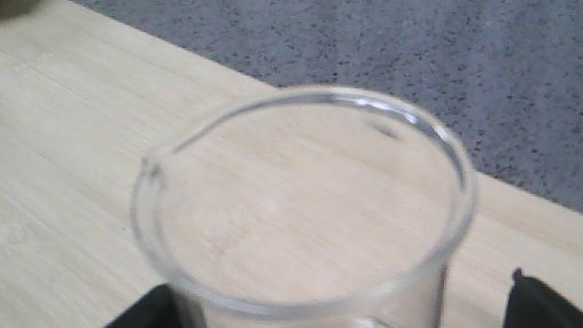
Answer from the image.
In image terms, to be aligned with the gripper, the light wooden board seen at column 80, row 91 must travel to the right.
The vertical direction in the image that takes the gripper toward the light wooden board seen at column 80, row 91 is up.
